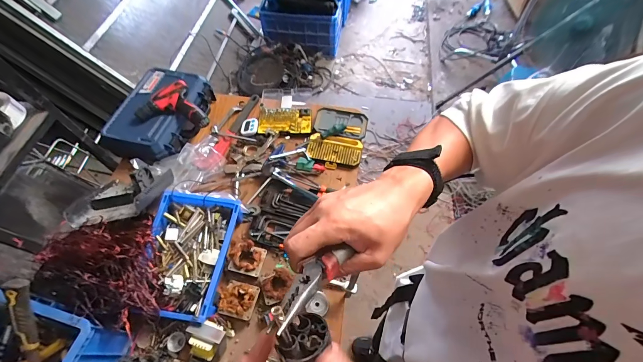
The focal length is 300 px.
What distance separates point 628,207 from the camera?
0.648 ft

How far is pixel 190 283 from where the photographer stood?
0.712 m

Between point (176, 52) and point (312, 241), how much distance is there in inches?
86.19

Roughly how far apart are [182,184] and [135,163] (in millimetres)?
143

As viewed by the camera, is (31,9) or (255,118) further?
(31,9)

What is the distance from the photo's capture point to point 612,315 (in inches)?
7.30

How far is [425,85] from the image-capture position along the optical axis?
2520mm

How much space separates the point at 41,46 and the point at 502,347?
6.653ft

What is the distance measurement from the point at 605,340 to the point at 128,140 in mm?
1118

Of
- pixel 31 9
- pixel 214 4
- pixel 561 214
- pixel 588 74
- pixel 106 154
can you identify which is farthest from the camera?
pixel 214 4

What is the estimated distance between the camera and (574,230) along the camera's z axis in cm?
22.4

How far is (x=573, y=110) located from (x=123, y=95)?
1934 mm

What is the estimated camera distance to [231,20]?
8.159 ft

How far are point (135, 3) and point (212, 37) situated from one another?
1.730 feet

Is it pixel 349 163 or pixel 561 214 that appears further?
pixel 349 163

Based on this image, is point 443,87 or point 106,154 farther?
point 443,87

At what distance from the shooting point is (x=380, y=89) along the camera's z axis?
2506 millimetres

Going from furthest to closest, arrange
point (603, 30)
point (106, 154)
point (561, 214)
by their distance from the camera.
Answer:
point (603, 30) → point (106, 154) → point (561, 214)

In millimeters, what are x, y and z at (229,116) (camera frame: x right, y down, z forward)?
(-342, -239, 1103)

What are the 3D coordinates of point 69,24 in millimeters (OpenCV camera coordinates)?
(-1231, -765, 1451)

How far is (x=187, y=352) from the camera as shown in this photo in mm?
723

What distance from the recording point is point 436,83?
246.1 centimetres

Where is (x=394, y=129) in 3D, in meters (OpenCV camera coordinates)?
(0.532, -0.376, 2.153)
